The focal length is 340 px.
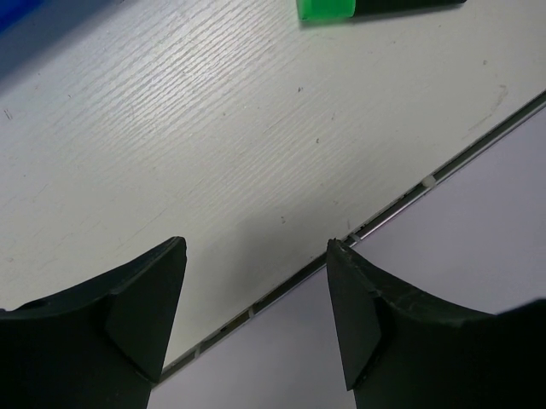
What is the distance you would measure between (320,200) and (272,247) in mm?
47

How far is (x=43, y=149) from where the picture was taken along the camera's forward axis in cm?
21.6

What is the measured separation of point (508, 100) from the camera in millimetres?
225

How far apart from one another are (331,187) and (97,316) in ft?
0.60

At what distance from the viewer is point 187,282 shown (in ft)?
0.79

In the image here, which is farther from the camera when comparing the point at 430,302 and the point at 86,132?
the point at 86,132

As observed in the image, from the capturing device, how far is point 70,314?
0.211 feet

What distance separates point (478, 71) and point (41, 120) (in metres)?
0.29

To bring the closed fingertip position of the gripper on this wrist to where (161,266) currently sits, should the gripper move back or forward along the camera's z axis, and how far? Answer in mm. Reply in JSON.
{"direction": "back", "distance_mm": 33}

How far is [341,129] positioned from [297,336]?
15.4 centimetres

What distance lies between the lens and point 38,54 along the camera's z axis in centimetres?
20.4

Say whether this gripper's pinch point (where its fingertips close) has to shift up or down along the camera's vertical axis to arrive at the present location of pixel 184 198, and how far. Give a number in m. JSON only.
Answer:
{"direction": "up", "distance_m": 0.023}

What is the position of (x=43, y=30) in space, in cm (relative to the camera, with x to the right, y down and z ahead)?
(-13.6, -10.8, 20.1)

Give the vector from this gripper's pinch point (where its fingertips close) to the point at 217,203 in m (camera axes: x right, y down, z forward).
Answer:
(-0.028, -0.020, 0.080)

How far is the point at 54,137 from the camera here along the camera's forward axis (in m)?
0.21

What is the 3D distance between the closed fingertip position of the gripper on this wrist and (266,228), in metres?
0.09

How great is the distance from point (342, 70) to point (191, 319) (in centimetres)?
20.3

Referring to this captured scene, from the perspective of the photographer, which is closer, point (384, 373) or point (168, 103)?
point (384, 373)

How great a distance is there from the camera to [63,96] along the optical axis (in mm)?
210

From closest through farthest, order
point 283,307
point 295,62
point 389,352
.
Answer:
point 389,352, point 295,62, point 283,307

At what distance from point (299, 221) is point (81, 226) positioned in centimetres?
15.0

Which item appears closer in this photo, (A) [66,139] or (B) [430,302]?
(B) [430,302]

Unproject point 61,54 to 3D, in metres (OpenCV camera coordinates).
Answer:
(-0.127, -0.095, 0.205)

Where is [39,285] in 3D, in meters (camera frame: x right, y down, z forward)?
(-0.162, 0.055, 0.236)

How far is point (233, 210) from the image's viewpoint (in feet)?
0.76

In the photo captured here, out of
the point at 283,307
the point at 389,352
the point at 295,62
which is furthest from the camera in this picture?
the point at 283,307

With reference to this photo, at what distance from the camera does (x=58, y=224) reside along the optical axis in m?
0.23
